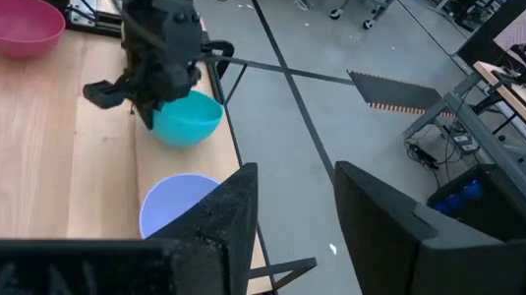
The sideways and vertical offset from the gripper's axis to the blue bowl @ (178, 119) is 15 centimeters left and 12 centimeters down.
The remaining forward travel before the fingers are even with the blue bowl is 39 centimeters.
